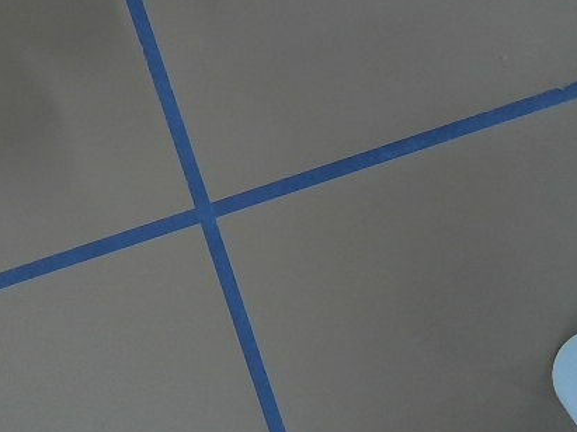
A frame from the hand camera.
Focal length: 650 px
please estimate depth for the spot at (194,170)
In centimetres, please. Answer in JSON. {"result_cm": 41.0}
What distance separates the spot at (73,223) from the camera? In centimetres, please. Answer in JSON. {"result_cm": 41.4}
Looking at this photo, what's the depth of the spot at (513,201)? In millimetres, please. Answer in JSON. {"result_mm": 410}
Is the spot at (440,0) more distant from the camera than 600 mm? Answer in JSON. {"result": false}
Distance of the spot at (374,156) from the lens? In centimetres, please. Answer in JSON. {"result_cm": 40.8}
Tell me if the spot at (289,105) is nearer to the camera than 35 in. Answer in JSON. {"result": true}
